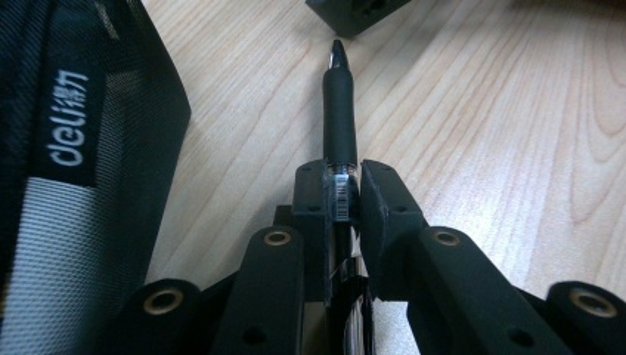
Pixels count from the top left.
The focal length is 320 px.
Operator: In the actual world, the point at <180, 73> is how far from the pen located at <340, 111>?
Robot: 77 mm
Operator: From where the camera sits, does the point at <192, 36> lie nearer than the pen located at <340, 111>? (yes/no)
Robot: no
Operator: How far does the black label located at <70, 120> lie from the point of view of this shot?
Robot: 55 mm
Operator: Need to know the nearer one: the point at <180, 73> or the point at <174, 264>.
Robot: the point at <174, 264>
